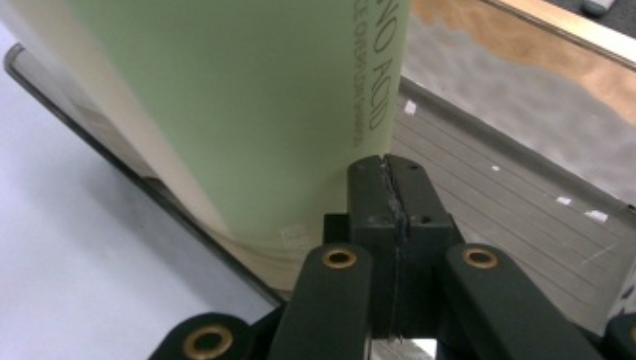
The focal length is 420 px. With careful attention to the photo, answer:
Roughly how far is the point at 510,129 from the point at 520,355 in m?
0.195

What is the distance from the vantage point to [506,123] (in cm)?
22.0

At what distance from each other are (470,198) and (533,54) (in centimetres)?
7.6

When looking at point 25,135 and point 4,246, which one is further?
point 25,135

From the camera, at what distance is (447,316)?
75 mm

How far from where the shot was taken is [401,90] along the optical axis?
246mm

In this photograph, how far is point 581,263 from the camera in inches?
7.53

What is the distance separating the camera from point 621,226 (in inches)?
7.73

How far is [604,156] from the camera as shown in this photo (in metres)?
0.191

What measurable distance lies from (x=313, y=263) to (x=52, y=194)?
8.50 inches

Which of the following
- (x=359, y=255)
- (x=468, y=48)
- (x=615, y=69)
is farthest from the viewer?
(x=468, y=48)

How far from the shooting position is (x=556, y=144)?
207 mm

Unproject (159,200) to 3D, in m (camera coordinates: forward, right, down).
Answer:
(0.219, -0.080, 0.010)

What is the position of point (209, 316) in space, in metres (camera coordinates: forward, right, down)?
(0.064, -0.016, 0.020)

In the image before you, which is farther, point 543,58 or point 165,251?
point 165,251

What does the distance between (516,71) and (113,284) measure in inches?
8.59

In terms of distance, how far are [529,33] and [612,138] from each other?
6.4 centimetres

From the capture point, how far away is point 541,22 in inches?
6.50

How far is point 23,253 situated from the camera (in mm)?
220

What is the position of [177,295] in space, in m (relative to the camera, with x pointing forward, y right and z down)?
(0.202, -0.066, 0.054)

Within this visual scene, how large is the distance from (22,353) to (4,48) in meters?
0.206

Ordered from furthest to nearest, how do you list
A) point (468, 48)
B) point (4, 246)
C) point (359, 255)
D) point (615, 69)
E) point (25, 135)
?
point (25, 135) → point (4, 246) → point (468, 48) → point (615, 69) → point (359, 255)
